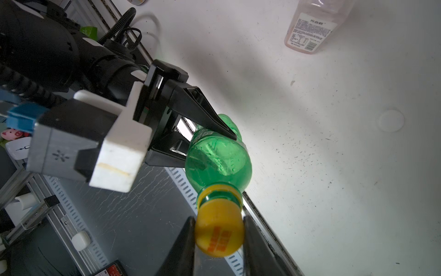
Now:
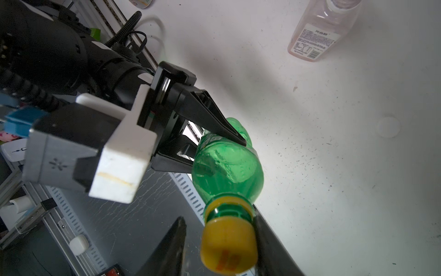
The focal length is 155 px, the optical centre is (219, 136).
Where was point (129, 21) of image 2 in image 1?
[122, 18]
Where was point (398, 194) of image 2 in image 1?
[402, 190]
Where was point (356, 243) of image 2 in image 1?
[357, 242]
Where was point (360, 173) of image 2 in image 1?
[362, 169]
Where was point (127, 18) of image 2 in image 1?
[122, 15]
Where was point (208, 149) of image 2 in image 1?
moved
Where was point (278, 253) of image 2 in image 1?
on the gripper
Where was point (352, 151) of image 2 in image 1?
[353, 146]
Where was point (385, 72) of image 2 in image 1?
[387, 63]
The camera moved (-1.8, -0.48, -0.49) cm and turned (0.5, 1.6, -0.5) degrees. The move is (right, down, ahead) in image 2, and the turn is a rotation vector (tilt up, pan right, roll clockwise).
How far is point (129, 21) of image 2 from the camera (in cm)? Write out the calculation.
Same point in image 1: (122, 18)
Lens distortion: small, but non-square pixels can throw off triangulation
Estimated depth ≈ 30.5 cm
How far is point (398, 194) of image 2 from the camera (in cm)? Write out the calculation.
Same point in image 1: (402, 190)
Lens distortion: small
Corrected for the turn = (402, 190) rotated by (-0.5, -1.6, 0.5) degrees = (392, 191)
Parallax in x = 392 - 398 = -6 px, too small to triangulate
Estimated depth ≈ 31.5 cm
